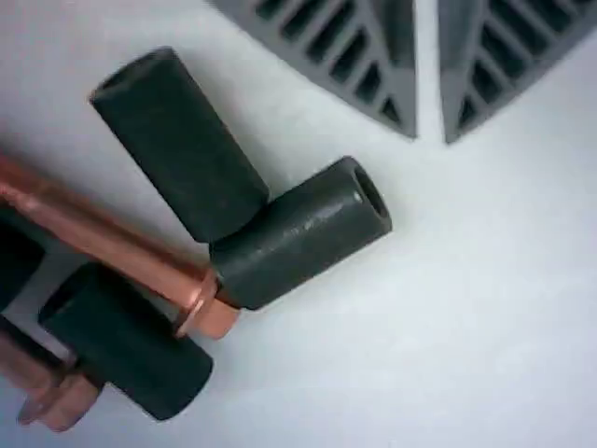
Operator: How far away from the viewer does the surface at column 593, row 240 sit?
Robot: 16.7 cm.
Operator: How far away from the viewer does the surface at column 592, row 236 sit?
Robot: 16.7 cm.
